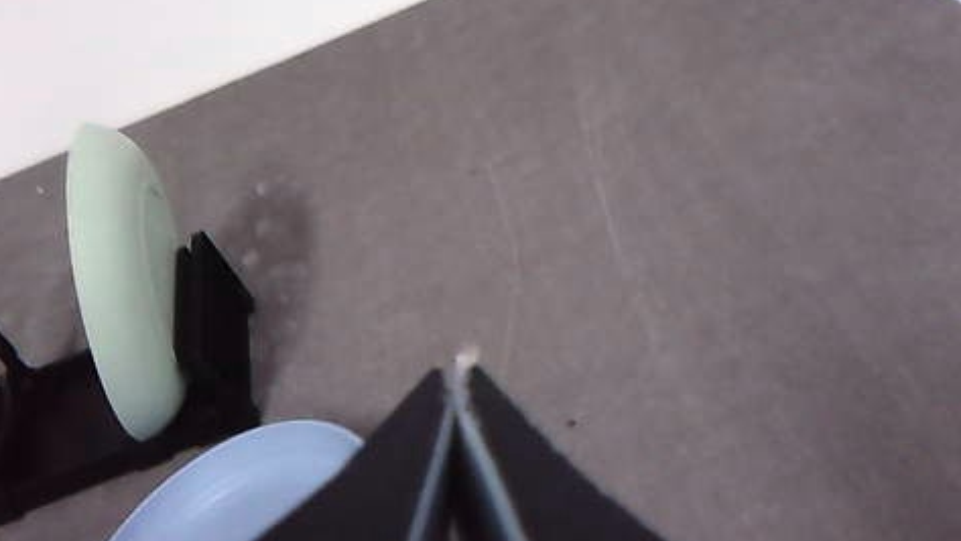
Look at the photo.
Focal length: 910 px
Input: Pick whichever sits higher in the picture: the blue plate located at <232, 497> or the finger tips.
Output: The finger tips are higher in the picture.
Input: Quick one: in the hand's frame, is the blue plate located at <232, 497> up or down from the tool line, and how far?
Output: You need 27.6 centimeters down.
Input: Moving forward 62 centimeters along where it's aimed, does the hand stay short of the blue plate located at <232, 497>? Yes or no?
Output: No.
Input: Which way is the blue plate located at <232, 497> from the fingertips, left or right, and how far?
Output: 13.1 centimeters to the left or so.
